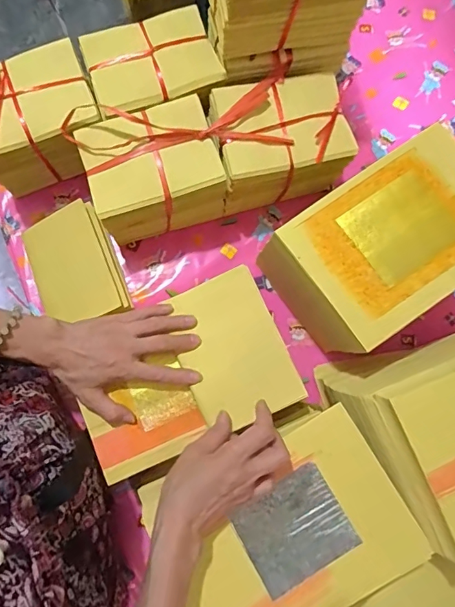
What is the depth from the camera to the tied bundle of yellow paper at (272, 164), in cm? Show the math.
Edge pixels: (222, 161), (355, 139)
True size across the line of sight ≈ 18.6 cm
Size in the image = √((355 − 222)² + (161 − 139)²) = 135 px
Focal length ≈ 450 px
Distance from the camera = focal length × true size ÷ size in the image = 450 × 18.6 ÷ 135 = 62.0 cm
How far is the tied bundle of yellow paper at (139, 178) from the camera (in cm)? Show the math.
Edge pixels: (89, 191), (219, 152)
True size across the line of sight ≈ 18.3 cm
Size in the image = √((219 − 89)² + (191 − 152)²) = 136 px
Distance from the camera = focal length × true size ÷ size in the image = 450 × 18.3 ÷ 136 = 60.6 cm
